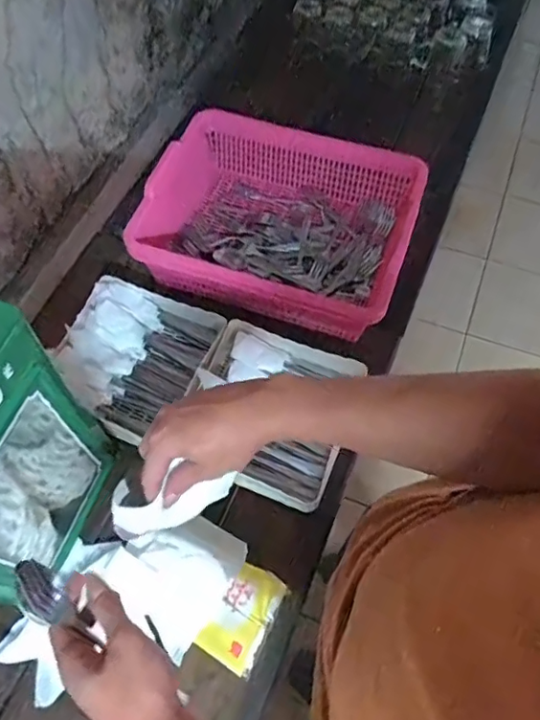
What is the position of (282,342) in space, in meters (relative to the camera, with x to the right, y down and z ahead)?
(0.019, -0.026, 0.814)

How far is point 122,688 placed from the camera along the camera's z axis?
0.399 metres

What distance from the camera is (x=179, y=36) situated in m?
1.968

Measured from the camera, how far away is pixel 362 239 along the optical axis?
3.012 ft

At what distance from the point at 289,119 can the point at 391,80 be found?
1.416m

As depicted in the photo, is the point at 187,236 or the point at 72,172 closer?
the point at 187,236

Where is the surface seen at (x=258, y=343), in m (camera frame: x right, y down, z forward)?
(-0.017, -0.024, 0.798)

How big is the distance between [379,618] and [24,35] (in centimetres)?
151.7

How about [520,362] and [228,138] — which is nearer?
[228,138]

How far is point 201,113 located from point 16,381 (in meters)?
0.610

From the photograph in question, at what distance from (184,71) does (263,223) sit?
4.685 ft

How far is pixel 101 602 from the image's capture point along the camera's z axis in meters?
0.445

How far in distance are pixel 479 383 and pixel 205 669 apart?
475mm

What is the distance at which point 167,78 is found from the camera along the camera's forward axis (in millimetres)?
1969

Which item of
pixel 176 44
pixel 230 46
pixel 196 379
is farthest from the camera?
pixel 230 46

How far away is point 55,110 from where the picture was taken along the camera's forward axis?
61.15 inches

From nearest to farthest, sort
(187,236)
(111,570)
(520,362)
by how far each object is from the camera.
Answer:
(111,570) < (187,236) < (520,362)

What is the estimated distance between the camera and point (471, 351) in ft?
5.607

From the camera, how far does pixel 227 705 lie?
632mm

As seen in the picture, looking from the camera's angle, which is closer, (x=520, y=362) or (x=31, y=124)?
(x=31, y=124)

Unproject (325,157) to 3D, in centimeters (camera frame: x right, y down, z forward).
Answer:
(9.0, -33.0, 91.3)

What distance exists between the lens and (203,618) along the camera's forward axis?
2.190 feet

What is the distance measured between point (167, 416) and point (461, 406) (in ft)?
0.775
